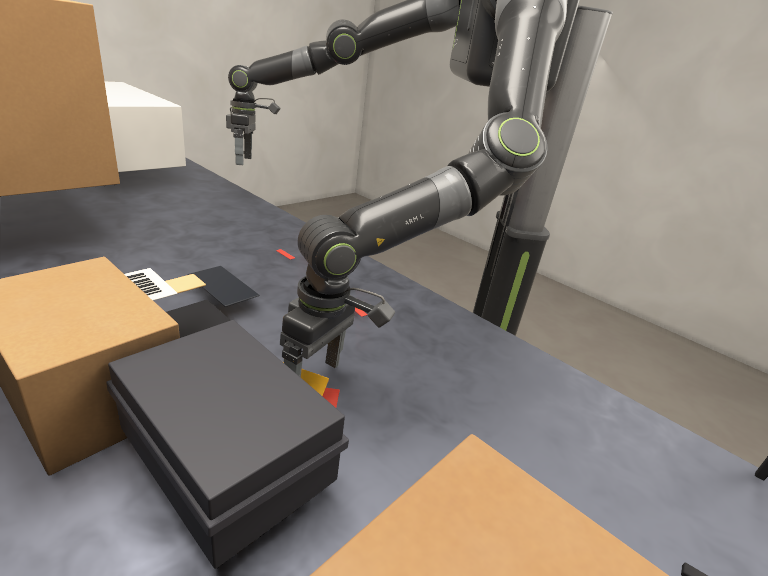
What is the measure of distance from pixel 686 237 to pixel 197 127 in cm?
304.2

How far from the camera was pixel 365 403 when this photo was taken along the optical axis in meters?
0.666

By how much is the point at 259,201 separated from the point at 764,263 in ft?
8.297

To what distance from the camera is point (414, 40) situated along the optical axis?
11.119 ft

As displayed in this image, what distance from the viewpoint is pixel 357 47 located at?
117.0cm

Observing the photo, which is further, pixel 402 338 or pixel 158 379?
pixel 402 338

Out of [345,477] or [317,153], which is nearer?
[345,477]

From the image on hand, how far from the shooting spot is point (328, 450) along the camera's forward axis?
1.533 feet

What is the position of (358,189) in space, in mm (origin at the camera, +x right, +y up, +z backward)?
(-239, 922, -4234)

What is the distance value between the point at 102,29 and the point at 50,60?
2085 mm

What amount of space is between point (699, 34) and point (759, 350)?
167.6cm

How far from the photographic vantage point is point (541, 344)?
7.880ft

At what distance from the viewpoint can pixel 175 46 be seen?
266.6 centimetres

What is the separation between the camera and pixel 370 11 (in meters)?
3.548

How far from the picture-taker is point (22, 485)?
1.602 feet

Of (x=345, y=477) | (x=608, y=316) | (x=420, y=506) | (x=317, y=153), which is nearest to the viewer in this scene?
(x=420, y=506)

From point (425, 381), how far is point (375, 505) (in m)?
0.241

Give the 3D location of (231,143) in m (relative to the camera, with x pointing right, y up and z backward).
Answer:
(-1.070, 1.014, -3.174)

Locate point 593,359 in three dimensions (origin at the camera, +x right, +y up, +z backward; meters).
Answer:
(1.085, -0.370, -2.343)

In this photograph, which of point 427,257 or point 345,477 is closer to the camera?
point 345,477

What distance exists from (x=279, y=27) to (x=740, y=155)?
9.350 ft

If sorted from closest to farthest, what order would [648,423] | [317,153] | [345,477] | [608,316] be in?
[345,477], [648,423], [608,316], [317,153]

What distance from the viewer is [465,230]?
353.5cm
